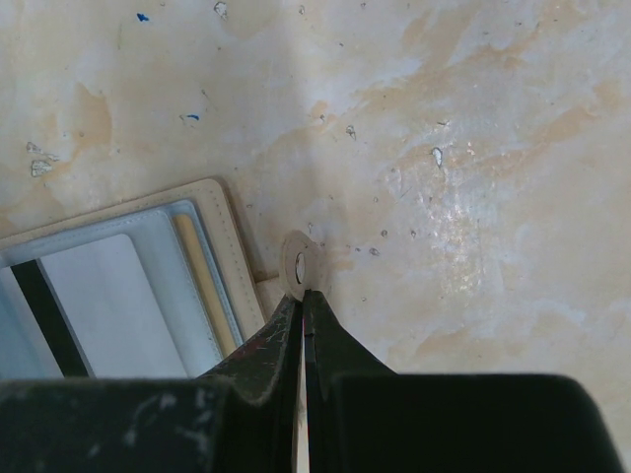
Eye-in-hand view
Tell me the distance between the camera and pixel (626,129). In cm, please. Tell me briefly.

13.9 centimeters or so.

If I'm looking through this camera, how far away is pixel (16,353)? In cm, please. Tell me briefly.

16.0 centimeters or so.

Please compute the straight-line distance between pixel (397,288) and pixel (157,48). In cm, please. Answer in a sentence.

I get 11.6 centimeters.

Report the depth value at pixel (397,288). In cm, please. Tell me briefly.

About 15.6 centimeters from the camera.

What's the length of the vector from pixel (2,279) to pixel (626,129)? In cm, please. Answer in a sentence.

It comes to 22.2 centimeters.

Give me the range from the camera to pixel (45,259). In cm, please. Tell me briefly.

Around 15.0 centimeters.

